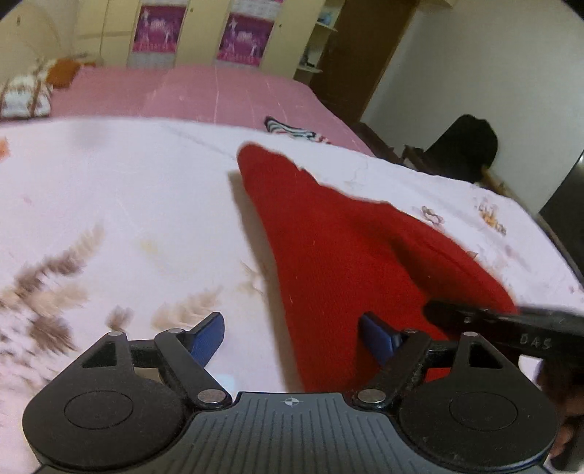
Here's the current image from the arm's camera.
The surface at (x=496, y=148) is how far from the camera?
The scene depth at the surface at (x=496, y=148) is 163 cm.
Depth of the surface at (x=79, y=239) from the viewer?
Seen from the camera, the surface at (x=79, y=239) lies at a depth of 16 cm.
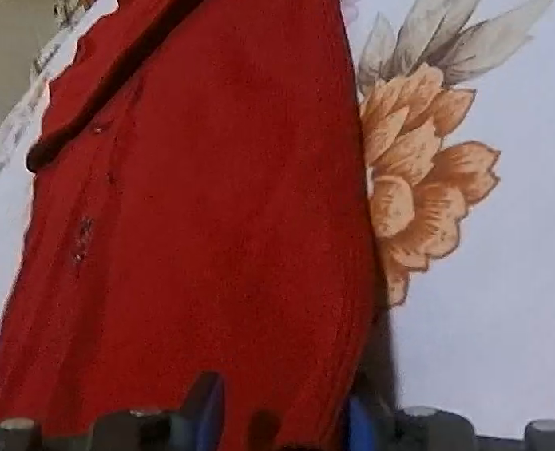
The surface at (x=144, y=341) is how far from the camera?
The scene depth at the surface at (x=144, y=341) is 25 cm.
Depth of the surface at (x=130, y=290) from the viewer?
Seen from the camera, the surface at (x=130, y=290) lies at a depth of 28 cm.
